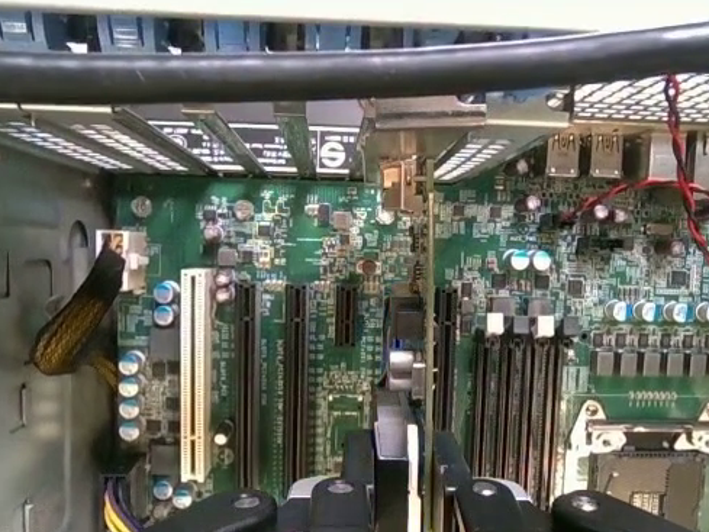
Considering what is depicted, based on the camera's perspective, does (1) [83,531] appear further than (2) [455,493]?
Yes

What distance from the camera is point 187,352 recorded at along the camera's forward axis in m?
0.227

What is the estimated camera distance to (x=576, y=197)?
24.3 cm

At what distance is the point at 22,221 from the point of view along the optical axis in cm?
17.9

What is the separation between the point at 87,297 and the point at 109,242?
0.044 metres

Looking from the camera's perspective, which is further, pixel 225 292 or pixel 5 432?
pixel 225 292

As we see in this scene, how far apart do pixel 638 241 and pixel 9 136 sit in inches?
9.21

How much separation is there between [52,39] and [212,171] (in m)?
0.115

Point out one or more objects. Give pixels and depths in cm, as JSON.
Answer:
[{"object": "gpu", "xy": [393, 490], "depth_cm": 12.9}]

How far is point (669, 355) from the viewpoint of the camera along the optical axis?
0.785ft

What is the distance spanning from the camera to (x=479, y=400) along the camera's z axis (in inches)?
9.44

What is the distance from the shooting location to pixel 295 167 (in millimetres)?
221

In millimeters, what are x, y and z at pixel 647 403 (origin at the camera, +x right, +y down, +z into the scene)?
(129, 61, 246)

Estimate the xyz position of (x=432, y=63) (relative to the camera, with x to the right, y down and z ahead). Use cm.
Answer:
(1.1, -2.8, 8.1)

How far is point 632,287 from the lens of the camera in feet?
0.804

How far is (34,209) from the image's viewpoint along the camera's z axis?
0.186 metres

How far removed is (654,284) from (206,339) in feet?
0.630

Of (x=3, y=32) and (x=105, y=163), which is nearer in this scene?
(x=3, y=32)
